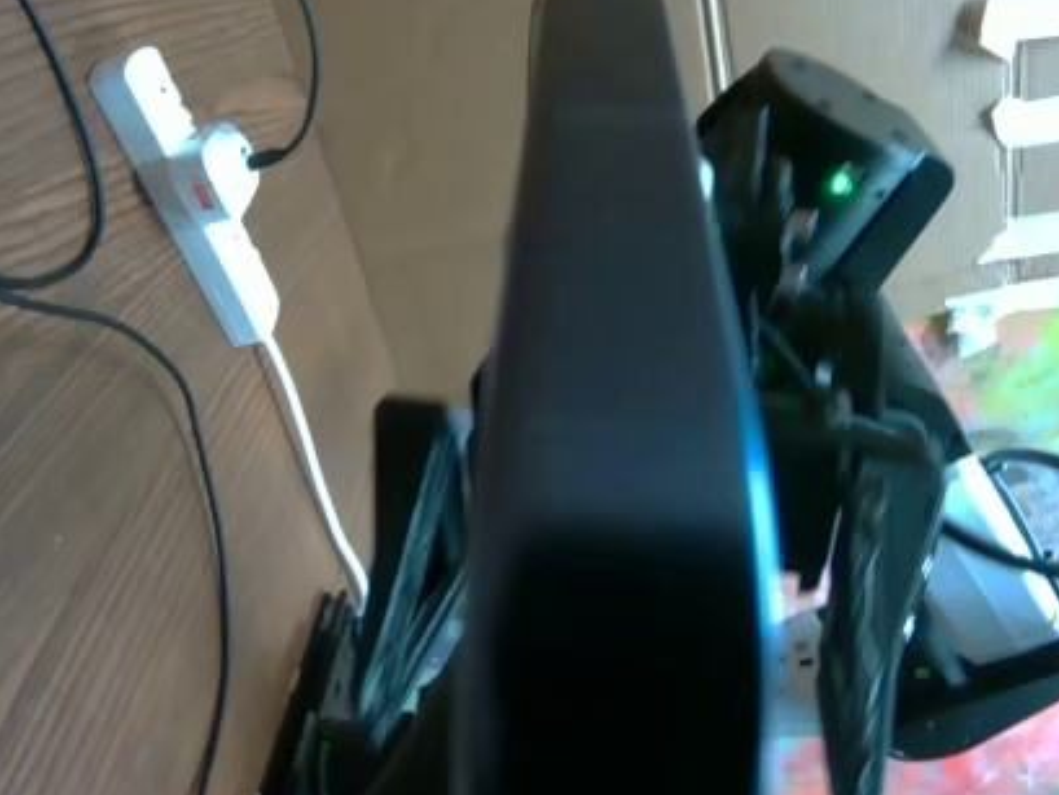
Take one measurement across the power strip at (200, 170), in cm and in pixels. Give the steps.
Physical size ≈ 20.2 cm
Edge pixels: (135, 53), (278, 311)
Size in the image = sqrt((278 - 135)^2 + (311 - 53)^2) = 295 px
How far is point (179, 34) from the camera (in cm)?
62.4
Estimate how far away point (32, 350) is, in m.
0.40
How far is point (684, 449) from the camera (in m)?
0.05
